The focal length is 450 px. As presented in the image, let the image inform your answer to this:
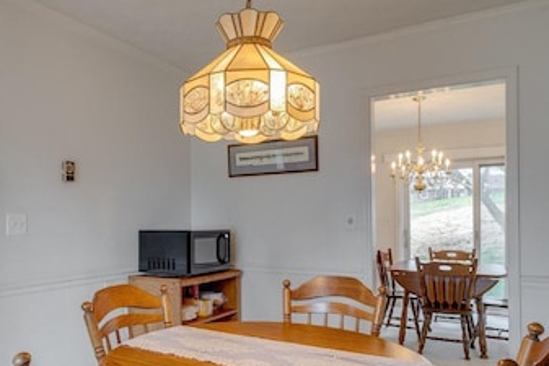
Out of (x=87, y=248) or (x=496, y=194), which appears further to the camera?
(x=496, y=194)

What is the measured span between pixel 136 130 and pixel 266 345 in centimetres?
210

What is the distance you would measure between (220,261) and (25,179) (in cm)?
148

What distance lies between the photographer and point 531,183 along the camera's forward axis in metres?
2.81

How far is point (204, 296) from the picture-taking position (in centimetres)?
315

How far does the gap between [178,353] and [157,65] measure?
254 cm

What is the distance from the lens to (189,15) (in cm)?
275

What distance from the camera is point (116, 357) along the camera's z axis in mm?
1392

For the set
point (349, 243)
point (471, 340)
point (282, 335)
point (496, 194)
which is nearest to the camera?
point (282, 335)

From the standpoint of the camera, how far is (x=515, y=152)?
112 inches

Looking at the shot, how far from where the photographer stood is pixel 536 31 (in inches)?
113

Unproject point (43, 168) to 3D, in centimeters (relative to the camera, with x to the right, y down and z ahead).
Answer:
(-131, -8, 241)

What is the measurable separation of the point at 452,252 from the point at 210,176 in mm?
2913

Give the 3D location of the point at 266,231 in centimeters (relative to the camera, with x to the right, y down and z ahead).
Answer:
(-8, 38, 347)

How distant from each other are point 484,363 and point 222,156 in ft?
8.90

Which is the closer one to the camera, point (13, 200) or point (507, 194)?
point (13, 200)

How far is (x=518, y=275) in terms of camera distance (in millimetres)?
2785

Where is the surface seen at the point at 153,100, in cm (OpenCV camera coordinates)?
(-93, -63, 340)

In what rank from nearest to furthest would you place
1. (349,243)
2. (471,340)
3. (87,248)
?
(87,248), (349,243), (471,340)

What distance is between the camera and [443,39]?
307 cm

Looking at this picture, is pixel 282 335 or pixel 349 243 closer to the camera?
pixel 282 335

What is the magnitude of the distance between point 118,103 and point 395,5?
1.82 m

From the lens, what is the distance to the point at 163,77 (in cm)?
352
